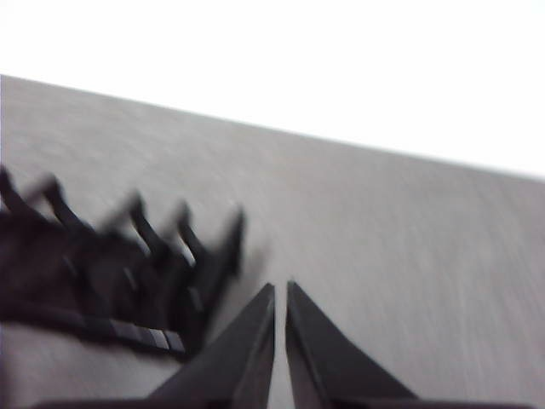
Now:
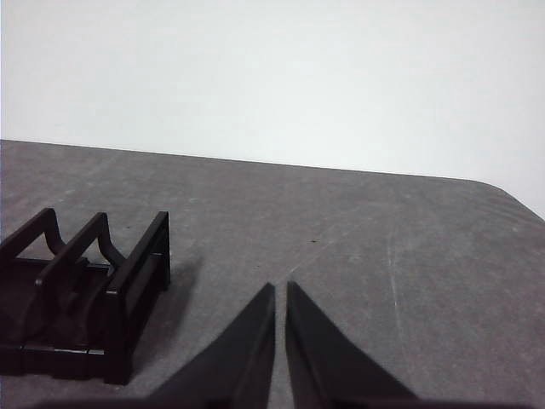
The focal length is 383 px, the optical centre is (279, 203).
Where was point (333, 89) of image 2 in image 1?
[422, 66]
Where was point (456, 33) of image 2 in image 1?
out of view
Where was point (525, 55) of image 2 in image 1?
out of view
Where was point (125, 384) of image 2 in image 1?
hidden
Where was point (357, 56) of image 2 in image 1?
[456, 31]
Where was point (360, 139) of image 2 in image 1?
[444, 122]
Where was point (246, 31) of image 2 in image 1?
out of view
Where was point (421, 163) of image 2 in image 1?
[509, 154]
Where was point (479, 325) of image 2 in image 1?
out of view
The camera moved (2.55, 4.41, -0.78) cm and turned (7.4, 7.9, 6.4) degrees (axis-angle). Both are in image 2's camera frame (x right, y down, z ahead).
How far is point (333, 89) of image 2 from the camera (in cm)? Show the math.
In image 1: (422, 66)
Lens distortion: small
With the camera's turn undone = (422, 66) rotated by (-7.4, -7.9, -6.4) degrees = (348, 113)
Parallax in y = 113 − 89 = 24 px
Pixels from centre = 113 − 203 = -90 px
Depth = (focal length × move down − pixels from centre × move ahead) ÷ parallax = (383 × 4.41 − (-90) × (-0.78)) ÷ 24 = (1689.03 − 70.2) ÷ 24 = 1618.83 ÷ 24 = 67.5 cm
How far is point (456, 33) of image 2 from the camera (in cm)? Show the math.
In image 1: out of view, so can't triangulate
Estimated depth ≈ 64.4 cm
